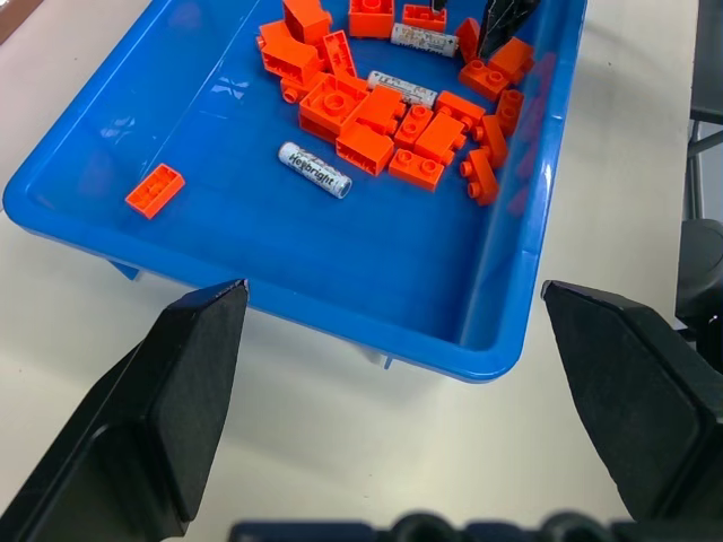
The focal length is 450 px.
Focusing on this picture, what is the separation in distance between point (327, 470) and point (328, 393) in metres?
0.04

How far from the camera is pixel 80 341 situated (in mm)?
219

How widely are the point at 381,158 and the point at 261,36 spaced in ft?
0.41

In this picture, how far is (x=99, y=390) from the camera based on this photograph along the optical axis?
6.3 cm

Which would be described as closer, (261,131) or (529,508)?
(529,508)

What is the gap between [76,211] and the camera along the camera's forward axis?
0.702 ft

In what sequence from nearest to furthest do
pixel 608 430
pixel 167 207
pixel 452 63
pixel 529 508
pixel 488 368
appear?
1. pixel 608 430
2. pixel 488 368
3. pixel 529 508
4. pixel 167 207
5. pixel 452 63

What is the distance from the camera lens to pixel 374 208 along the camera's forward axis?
25.4 cm

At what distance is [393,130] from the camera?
268mm

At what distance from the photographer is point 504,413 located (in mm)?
217

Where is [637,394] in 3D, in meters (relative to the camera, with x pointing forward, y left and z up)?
(0.069, -0.043, -0.019)

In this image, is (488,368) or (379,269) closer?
(488,368)

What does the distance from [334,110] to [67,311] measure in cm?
17.6

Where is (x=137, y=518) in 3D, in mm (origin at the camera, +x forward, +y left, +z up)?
(62, 31, -34)

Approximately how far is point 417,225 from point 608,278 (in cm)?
11.1

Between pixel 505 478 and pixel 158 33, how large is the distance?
28.4 cm

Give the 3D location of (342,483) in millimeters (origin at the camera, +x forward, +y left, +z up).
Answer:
(202, 8, -95)

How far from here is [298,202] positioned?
25.4 centimetres

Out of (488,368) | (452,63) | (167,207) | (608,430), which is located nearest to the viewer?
(608,430)

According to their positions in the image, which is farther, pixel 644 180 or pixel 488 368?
pixel 644 180

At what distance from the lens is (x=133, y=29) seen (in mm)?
226

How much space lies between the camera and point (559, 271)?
247 mm

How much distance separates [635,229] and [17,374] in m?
0.34
